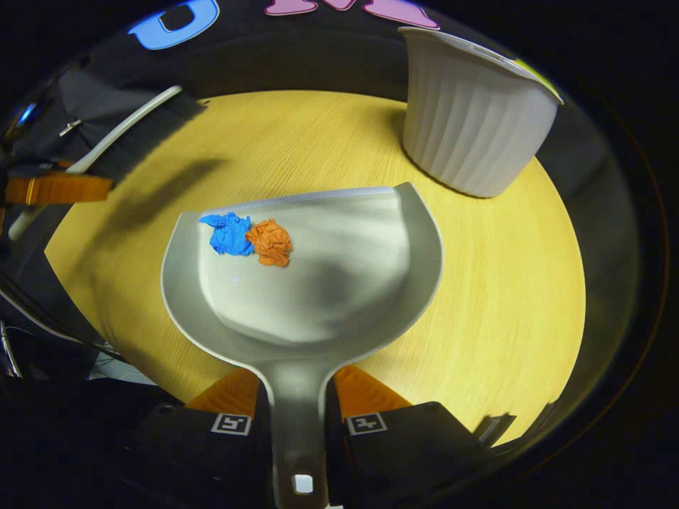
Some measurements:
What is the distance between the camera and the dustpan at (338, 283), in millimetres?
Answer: approximately 156 millimetres
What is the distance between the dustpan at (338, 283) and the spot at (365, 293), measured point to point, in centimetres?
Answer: approximately 2.0 centimetres
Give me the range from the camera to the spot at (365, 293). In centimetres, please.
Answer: approximately 15.2 centimetres
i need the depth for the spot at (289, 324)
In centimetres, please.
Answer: approximately 14.3 centimetres
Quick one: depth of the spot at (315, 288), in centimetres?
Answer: approximately 15.4 centimetres
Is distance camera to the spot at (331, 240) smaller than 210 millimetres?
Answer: yep
